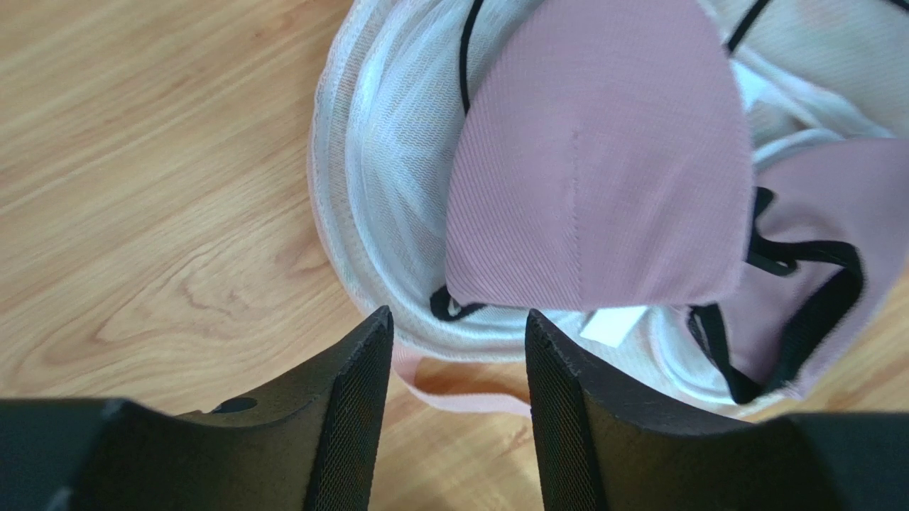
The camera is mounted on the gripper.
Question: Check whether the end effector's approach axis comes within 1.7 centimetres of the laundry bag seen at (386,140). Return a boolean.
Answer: False

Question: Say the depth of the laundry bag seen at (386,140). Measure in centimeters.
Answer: 17.6 centimetres.

